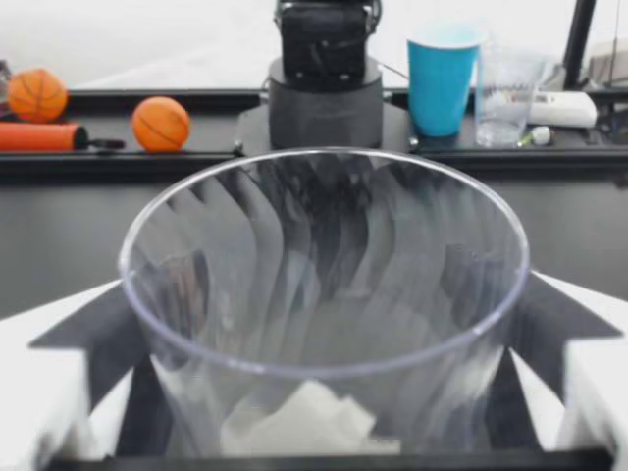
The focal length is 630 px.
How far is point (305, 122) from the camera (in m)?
0.639
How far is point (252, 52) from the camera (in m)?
0.975
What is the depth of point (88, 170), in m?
0.669
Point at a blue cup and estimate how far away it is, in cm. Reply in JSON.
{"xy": [444, 54], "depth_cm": 68.0}
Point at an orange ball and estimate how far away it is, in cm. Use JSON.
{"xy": [37, 95], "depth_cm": 74.2}
